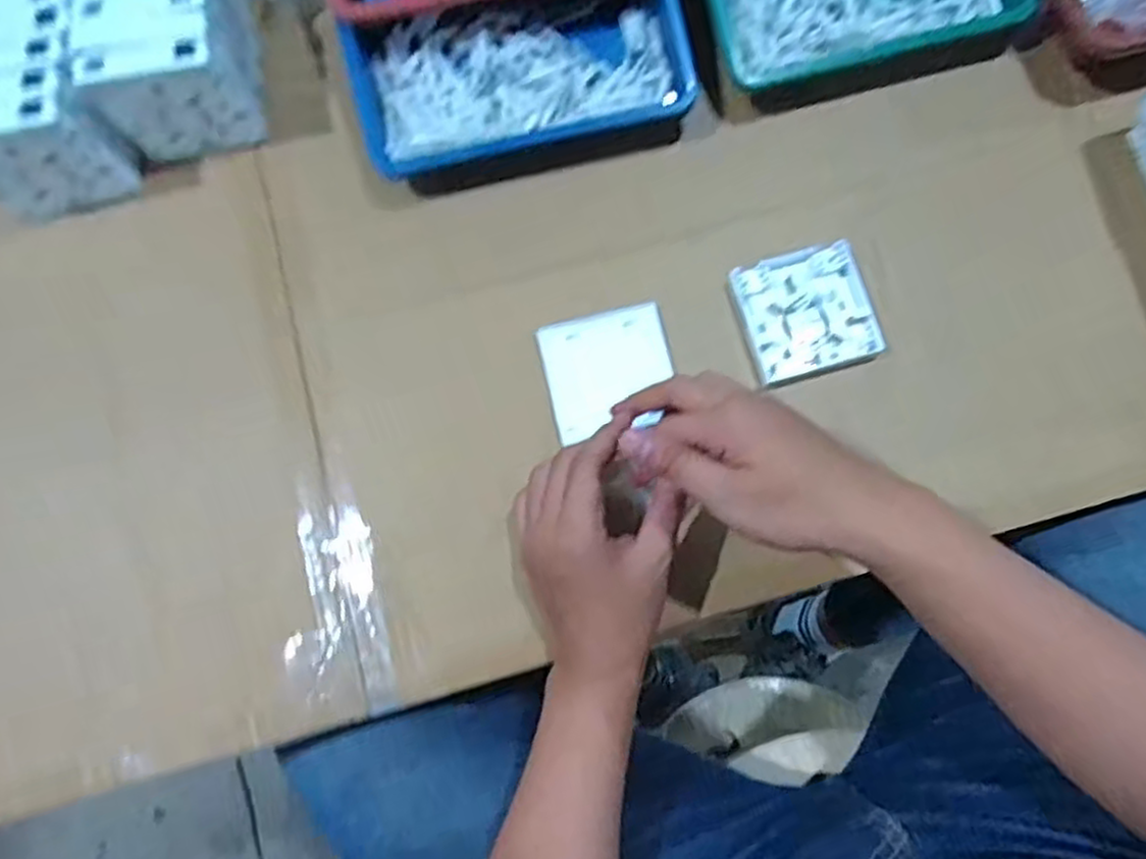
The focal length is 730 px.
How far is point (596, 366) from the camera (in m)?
0.51
